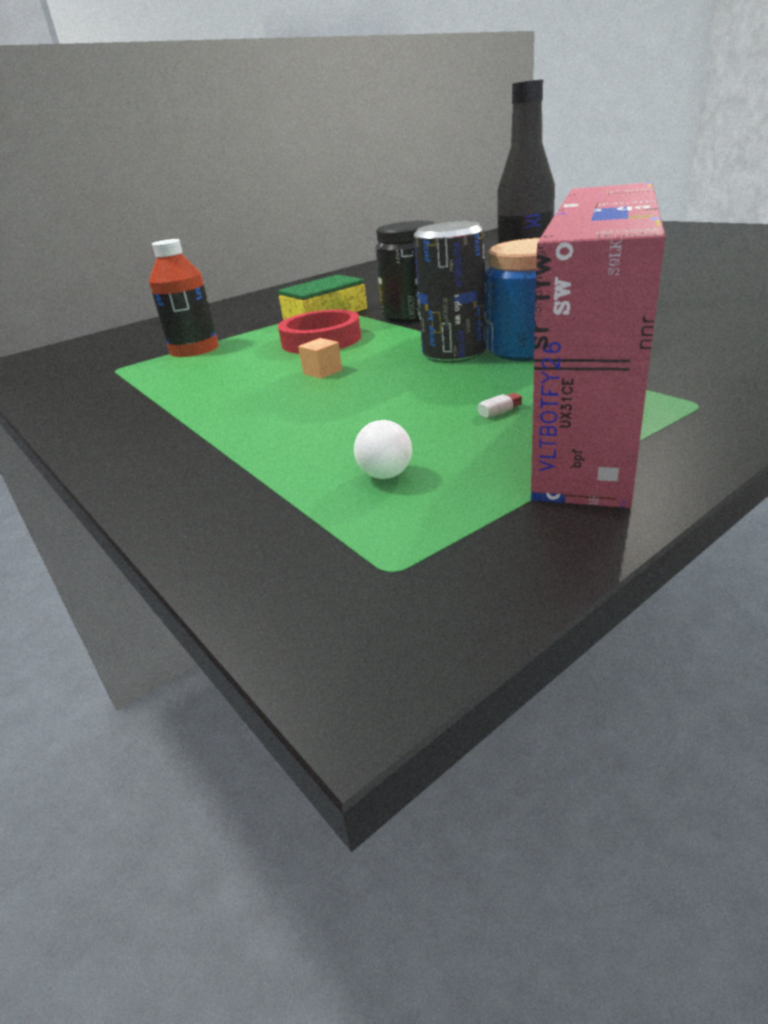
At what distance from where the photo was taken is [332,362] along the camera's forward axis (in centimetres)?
62.8

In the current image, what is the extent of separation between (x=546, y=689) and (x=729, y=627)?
39.5 cm

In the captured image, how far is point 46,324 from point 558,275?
81.4 centimetres

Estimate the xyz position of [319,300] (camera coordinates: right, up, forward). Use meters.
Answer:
(-0.082, 0.269, 0.790)

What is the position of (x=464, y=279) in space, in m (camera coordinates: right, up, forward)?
(0.075, 0.217, 0.579)

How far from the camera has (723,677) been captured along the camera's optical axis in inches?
43.29

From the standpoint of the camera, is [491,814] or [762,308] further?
[491,814]

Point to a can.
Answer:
(451,290)

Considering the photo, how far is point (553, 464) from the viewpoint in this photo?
0.371 meters

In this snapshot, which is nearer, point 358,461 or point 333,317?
point 358,461

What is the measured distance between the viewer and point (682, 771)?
0.956 metres

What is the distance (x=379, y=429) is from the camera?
412mm

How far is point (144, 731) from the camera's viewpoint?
1.132 meters

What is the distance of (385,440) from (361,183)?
0.895 meters

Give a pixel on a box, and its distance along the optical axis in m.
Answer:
(594, 343), 0.327 m

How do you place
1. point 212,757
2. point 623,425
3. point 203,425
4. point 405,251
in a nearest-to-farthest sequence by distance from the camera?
1. point 623,425
2. point 203,425
3. point 405,251
4. point 212,757

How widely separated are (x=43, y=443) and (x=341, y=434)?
0.275m

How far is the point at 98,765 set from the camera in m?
1.079

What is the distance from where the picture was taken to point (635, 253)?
299mm
